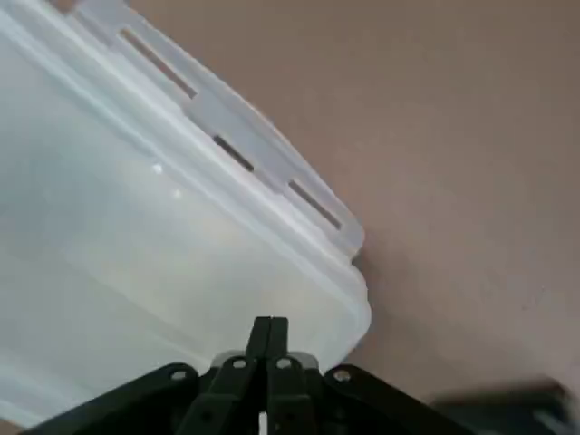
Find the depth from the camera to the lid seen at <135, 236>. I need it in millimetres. I'd estimate 262 mm.
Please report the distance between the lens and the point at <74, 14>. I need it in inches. The camera is 5.4 in from the point at <74, 14>.
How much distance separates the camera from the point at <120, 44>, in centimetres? It's about 14.1 cm away.
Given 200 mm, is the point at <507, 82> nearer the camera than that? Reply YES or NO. NO
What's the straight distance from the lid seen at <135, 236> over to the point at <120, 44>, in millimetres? The distance is about 153 mm.
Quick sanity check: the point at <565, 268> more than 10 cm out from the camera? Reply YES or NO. YES
